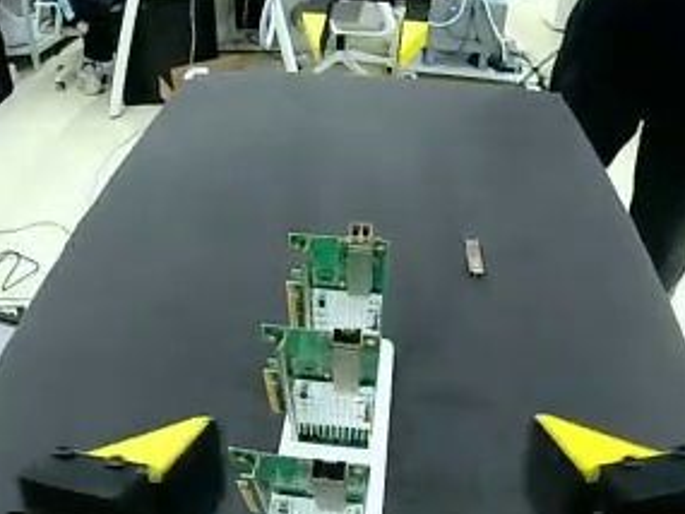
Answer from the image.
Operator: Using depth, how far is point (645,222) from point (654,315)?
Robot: 67.9 cm.
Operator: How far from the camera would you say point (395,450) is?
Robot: 36.3 cm.
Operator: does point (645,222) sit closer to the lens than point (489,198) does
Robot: Nope.
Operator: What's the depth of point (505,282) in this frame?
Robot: 48.7 cm.
